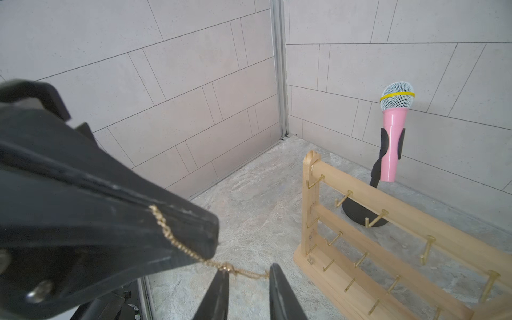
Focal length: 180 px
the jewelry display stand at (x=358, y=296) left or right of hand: right
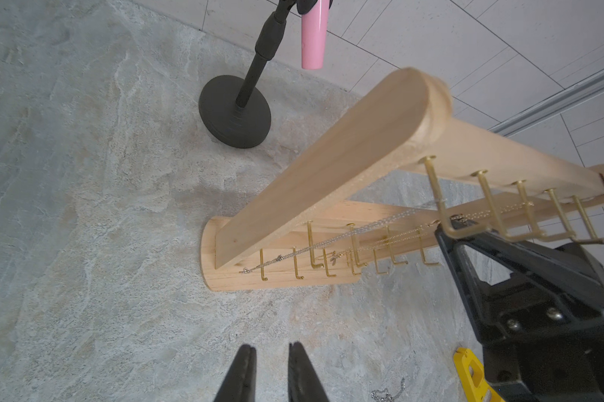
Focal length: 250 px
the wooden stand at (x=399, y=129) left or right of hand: right
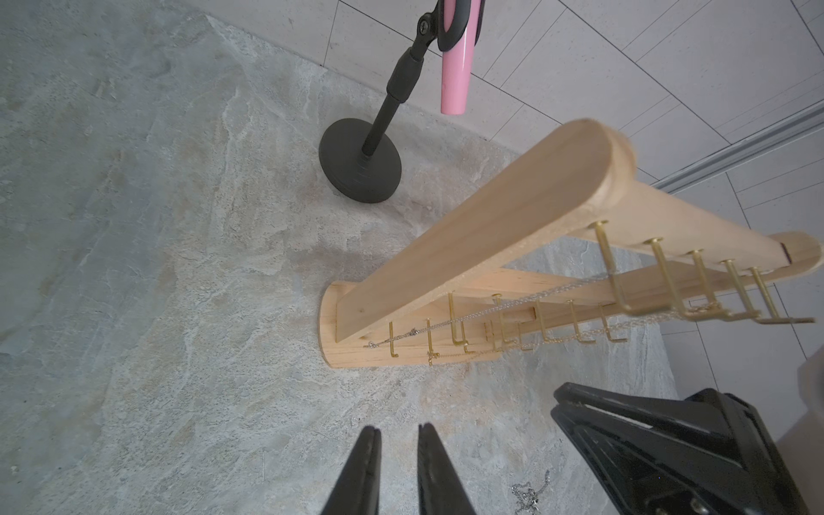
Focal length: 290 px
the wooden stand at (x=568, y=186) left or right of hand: right
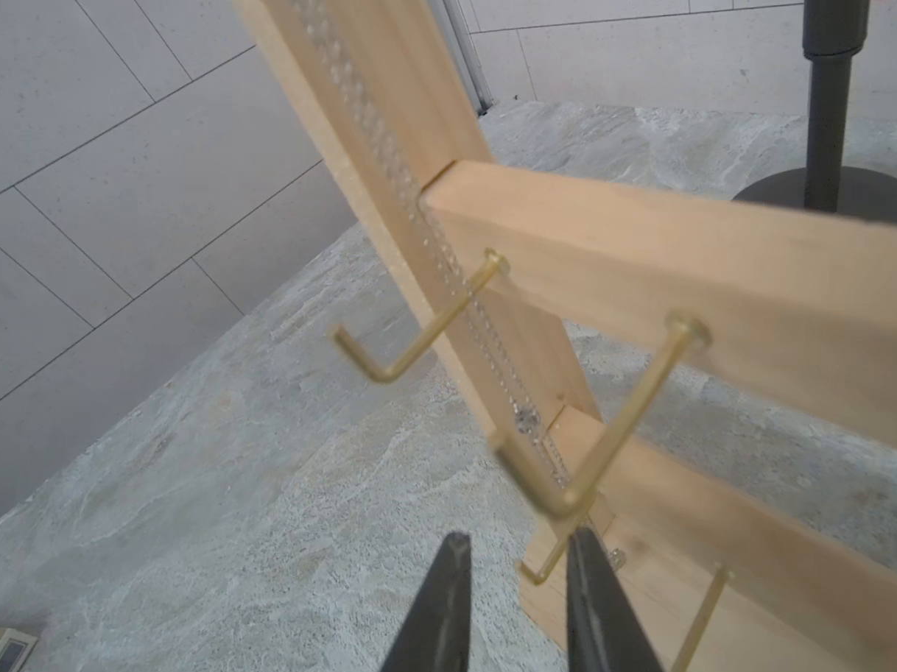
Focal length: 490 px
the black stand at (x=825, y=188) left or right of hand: right
